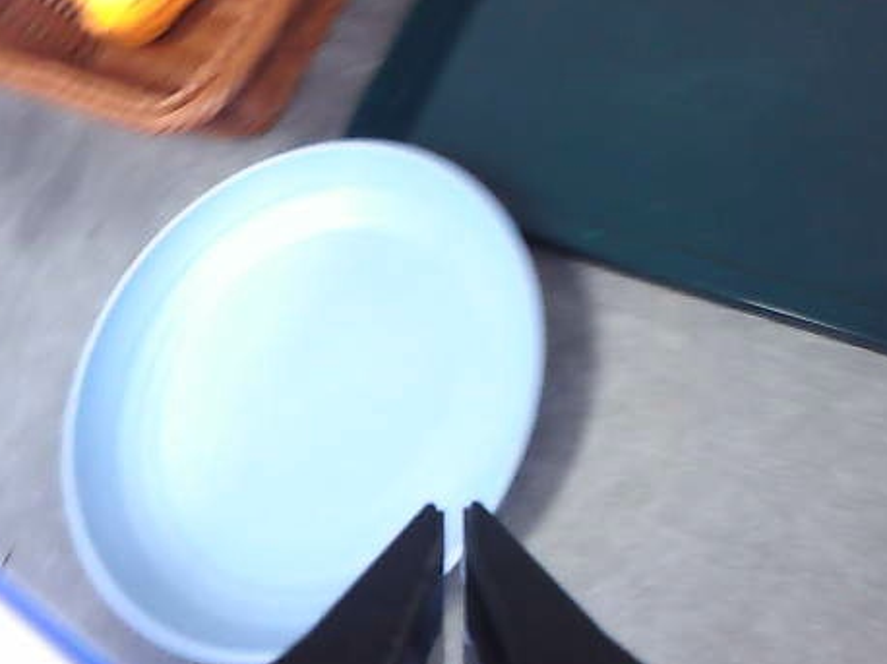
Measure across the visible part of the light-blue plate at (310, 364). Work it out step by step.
True size ≈ 20.1 cm
Edges: (68, 513), (533, 273)
Apparent size = √((533 - 68)² + (513 - 273)²) = 523 px
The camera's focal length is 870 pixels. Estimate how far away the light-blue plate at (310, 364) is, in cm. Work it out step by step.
Depth = focal length · true size / apparent size = 870 · 20.1 / 523 = 33.4 cm
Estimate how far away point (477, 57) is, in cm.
37.5
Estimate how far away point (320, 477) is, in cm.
32.5
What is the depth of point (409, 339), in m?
0.334
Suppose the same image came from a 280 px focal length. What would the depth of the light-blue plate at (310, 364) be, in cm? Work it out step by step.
Depth = focal length · true size / apparent size = 280 · 20.1 / 523 = 10.8 cm
